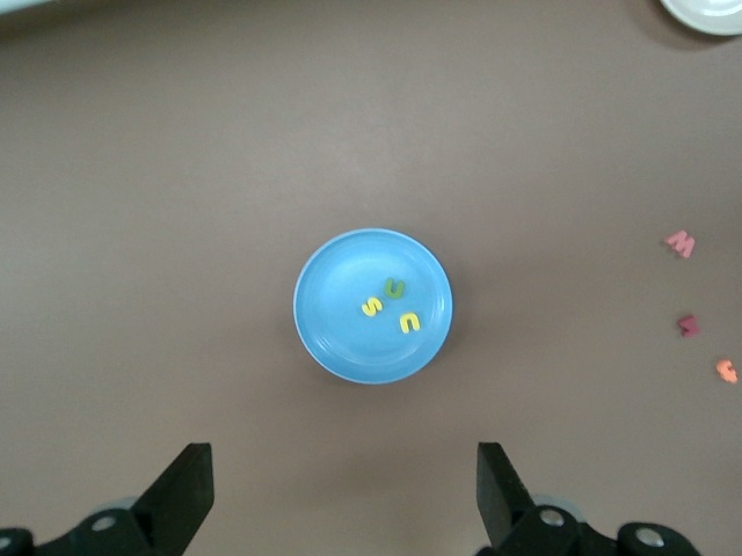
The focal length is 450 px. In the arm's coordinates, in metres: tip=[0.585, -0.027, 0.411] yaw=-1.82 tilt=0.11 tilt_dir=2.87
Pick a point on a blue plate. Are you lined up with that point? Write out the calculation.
Blue plate: pixel (366, 341)
Going straight down, the gripper lands at: (367, 269)
Offset right in the image ≈ -0.002 m
Offset up in the image ≈ -0.092 m
Image right, in the arm's axes = (cos(yaw), sin(yaw)) = (cos(-1.82), sin(-1.82)) = (-0.247, -0.969)
Image up, in the arm's axes = (-sin(yaw), cos(yaw)) = (0.969, -0.247)
Move = offset right · image right + offset up · image up = -0.002 · (-0.247, -0.969) + (-0.092) · (0.969, -0.247) = (-0.089, 0.025) m
New position = tip + move = (0.585, -0.027) + (-0.089, 0.025) = (0.496, -0.002) m
Length of the move = √((-0.089)² + 0.025²) = 0.092 m
Lined up (within 0.02 m)? 0.092 ≥ 0.02, so no
